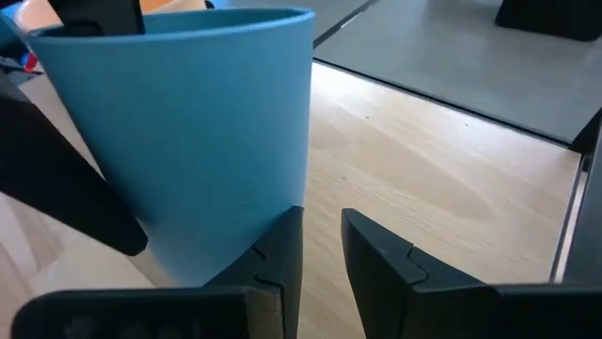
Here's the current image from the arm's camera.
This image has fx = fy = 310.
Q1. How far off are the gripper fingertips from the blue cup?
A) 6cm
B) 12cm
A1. A

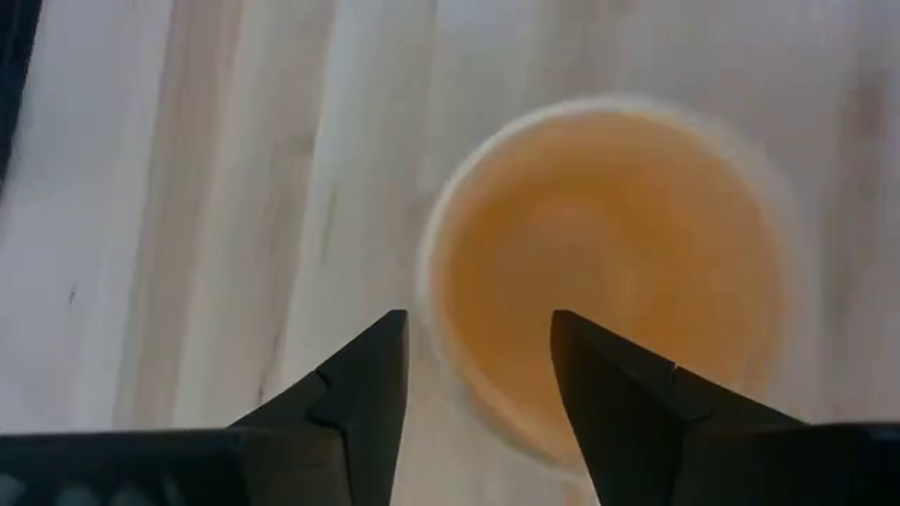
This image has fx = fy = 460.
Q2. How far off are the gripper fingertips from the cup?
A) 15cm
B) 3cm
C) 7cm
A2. C

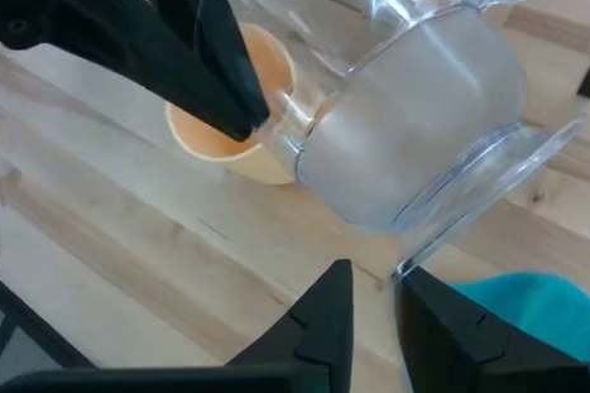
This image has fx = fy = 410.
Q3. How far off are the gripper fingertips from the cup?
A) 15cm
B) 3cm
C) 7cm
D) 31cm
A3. A

